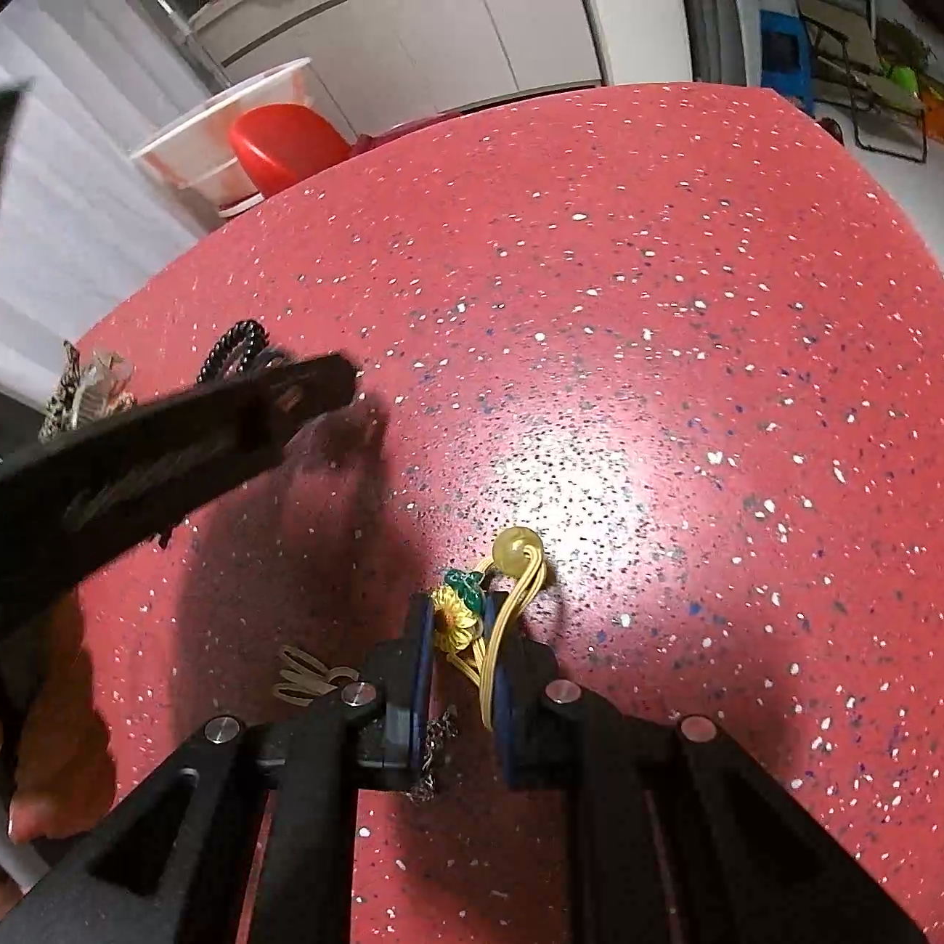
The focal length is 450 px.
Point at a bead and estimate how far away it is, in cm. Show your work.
Position in the image: (510, 545)
Edges: (498, 567), (532, 530)
Span in pixels = √((532 − 498)² + (567 − 530)²) = 50 px
True span ≈ 1.5 cm
Distance from the camera = focal length × true span / span in pixels = 450 × 1.5 / 50 = 13.5 cm
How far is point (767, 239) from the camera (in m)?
0.133
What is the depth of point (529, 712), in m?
0.071
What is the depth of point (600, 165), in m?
0.175
